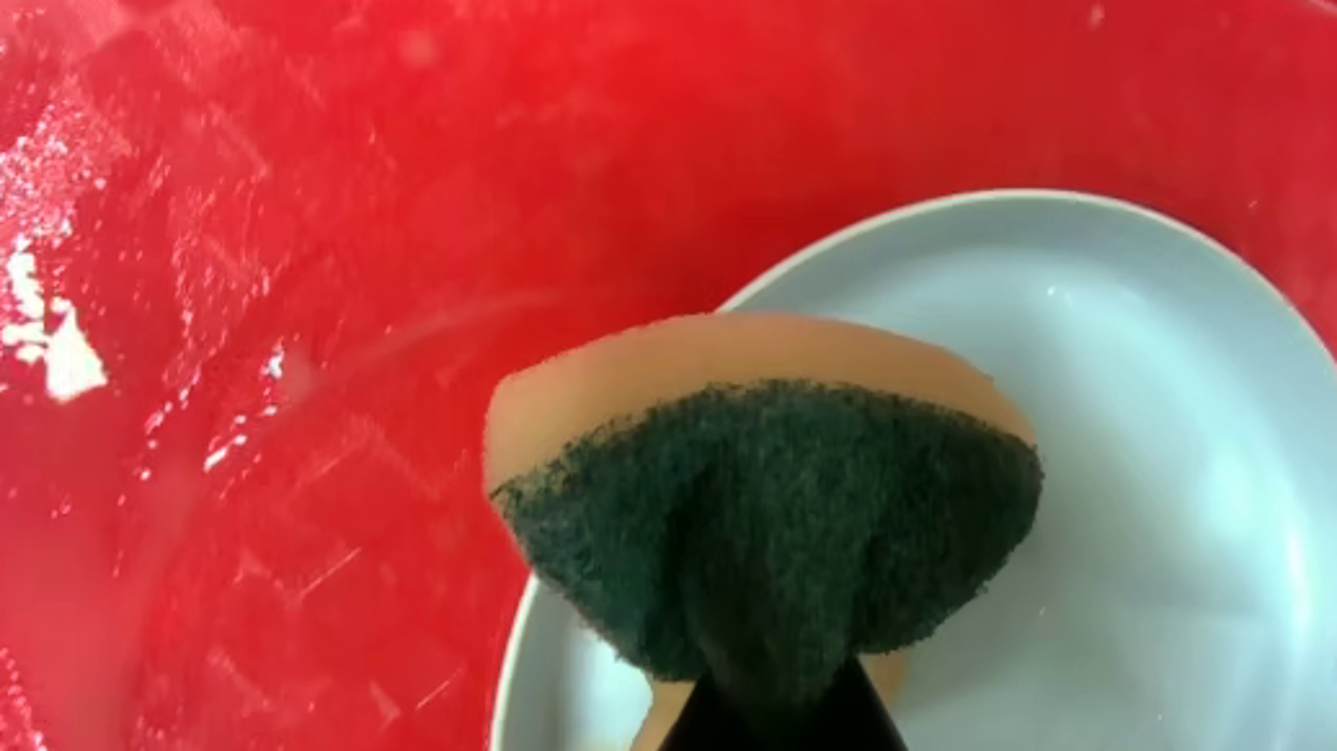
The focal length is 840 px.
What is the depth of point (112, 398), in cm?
11.6
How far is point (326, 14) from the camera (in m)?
0.122
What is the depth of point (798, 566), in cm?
7.7
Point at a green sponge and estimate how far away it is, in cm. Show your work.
Pixel: (773, 525)
Edges: (606, 635), (936, 405)
Apparent size = √((936 − 606)² + (635 − 405)²) = 402 px
Real size ≈ 3.8 cm
Distance = focal length × real size / apparent size = 840 × 3.8 / 402 = 7.9 cm
